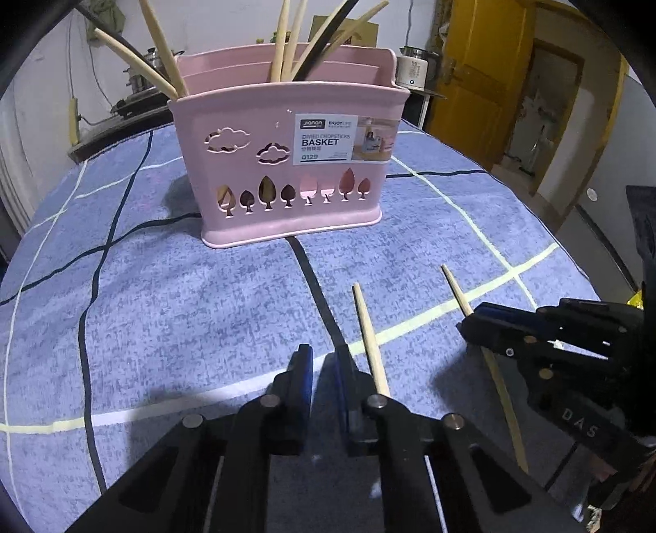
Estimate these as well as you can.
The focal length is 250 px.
* **distance camera to the pink basket at 287,164:** 14cm
* **pixel 263,82 distance from lens:** 12cm
* **distance camera to pixel 403,137:** 35cm
* **depth at pixel 148,200:** 20cm
* **distance from pixel 274,118 to the pink basket at 287,164:** 3cm
* **pixel 461,215/pixel 306,404 closer to camera:** pixel 306,404
